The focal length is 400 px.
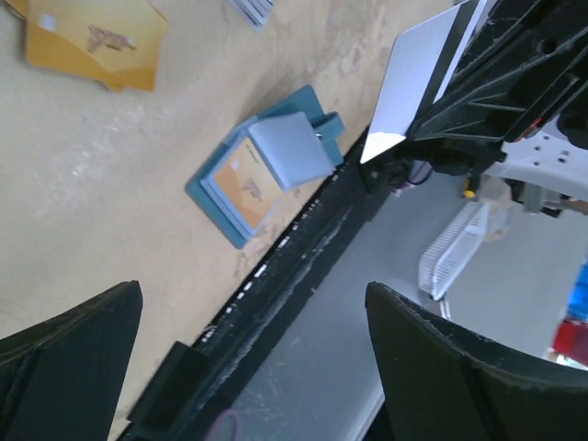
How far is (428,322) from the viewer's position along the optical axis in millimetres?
100

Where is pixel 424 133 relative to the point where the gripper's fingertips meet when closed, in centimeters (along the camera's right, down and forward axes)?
(9.2, -7.6, 8.7)

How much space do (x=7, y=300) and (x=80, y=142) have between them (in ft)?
0.396

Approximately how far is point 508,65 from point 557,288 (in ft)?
9.311

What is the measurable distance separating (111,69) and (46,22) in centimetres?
4.5

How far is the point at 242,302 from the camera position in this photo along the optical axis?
1.455 ft

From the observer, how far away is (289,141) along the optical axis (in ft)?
1.275

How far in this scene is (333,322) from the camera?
2.000ft

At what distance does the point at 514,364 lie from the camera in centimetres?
7.4

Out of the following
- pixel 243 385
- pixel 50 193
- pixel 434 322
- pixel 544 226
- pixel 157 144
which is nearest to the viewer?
pixel 434 322

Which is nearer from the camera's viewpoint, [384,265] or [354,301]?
[354,301]

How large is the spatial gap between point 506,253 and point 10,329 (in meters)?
2.834

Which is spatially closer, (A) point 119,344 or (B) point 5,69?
(A) point 119,344

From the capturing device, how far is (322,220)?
1.700 feet

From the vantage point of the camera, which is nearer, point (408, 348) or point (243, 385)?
point (408, 348)

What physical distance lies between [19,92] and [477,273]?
2688 millimetres

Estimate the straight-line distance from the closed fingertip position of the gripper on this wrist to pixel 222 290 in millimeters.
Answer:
284

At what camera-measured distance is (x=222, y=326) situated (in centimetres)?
43.0

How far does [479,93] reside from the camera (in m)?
0.226

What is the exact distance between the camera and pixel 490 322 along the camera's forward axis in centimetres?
247.2

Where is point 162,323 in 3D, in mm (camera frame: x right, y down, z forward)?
(-126, 99, 369)

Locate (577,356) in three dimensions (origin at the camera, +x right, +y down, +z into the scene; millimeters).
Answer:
(1690, 815, 2422)

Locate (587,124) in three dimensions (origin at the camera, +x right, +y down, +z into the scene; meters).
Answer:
(0.237, -0.078, 0.331)

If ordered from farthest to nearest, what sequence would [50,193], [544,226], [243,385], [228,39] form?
1. [544,226]
2. [243,385]
3. [228,39]
4. [50,193]

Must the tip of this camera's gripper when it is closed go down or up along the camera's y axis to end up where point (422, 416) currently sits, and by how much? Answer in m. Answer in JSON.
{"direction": "down", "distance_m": 0.021}

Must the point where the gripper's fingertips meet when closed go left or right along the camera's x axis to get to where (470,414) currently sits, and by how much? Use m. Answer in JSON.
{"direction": "right", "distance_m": 0.048}

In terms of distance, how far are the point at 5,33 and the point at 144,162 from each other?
0.396ft
